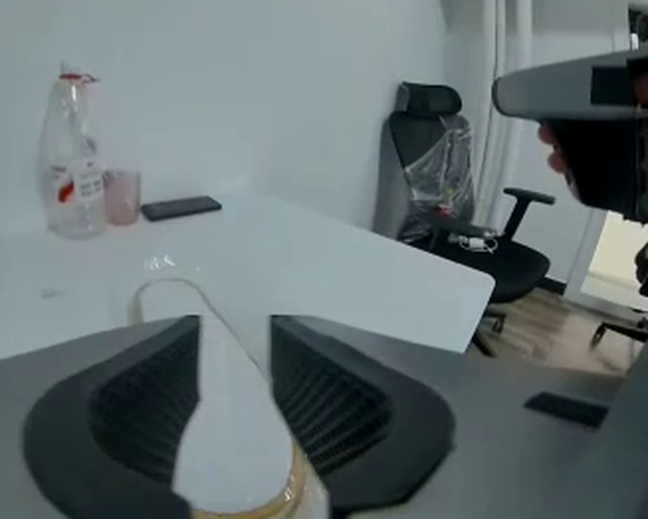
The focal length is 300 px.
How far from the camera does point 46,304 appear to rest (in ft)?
0.913

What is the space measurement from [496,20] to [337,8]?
1.260 metres

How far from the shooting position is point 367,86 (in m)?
1.080

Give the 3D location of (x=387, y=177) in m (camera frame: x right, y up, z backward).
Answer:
(0.316, 0.384, -1.445)

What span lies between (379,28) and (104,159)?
1.168m

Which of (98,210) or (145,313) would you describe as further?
(98,210)

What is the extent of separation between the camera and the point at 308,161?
0.945 meters

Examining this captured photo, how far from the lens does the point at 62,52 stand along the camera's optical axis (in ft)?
0.950

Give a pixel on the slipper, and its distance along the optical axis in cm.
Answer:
(234,448), 21.5 cm

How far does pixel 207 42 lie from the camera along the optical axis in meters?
0.498

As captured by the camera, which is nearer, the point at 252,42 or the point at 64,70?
the point at 64,70

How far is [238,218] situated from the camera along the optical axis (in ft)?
1.964

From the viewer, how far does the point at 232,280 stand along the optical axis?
1.363 ft

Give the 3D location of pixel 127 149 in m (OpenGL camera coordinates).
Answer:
(-0.378, 0.202, -0.470)

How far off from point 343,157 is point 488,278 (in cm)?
76.4

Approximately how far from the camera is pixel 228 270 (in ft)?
1.423

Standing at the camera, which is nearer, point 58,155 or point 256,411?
point 256,411

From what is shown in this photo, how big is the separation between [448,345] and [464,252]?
3.691 feet
